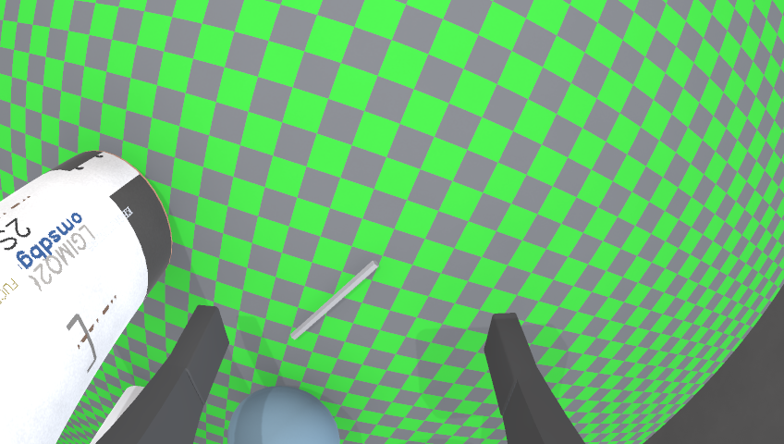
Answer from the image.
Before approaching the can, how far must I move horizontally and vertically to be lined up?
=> left 7.4 centimetres, then up 4.8 centimetres
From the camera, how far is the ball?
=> 14.7 centimetres
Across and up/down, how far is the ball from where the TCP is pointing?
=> left 3.4 centimetres, then down 4.6 centimetres
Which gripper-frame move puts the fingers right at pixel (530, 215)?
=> right 6.9 centimetres, then up 3.5 centimetres, then forward 2.6 centimetres
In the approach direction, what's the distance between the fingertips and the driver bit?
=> 2.1 centimetres
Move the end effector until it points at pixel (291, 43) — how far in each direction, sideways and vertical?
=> left 1.8 centimetres, then up 9.8 centimetres
